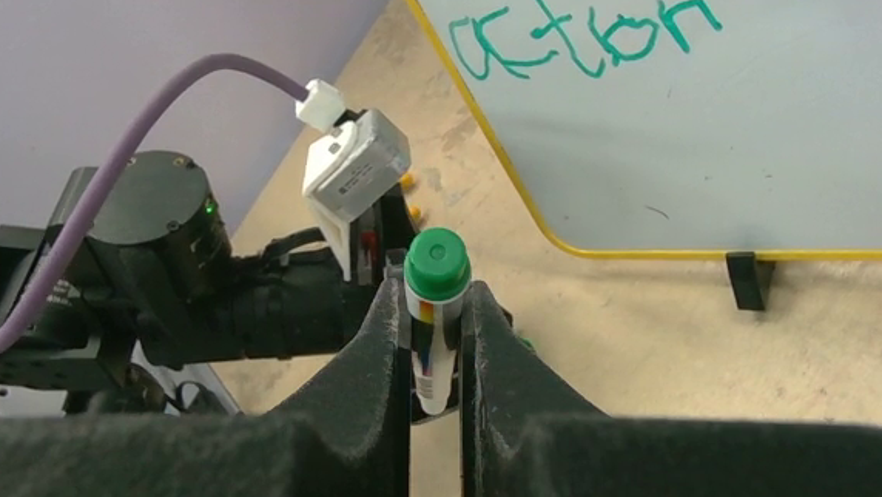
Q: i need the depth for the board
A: Close to 25.0 cm.
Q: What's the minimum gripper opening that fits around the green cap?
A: 1.0 cm, roughly.
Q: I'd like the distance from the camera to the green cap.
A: Close to 10.5 cm.
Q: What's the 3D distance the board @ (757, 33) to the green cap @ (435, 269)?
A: ~20.4 cm
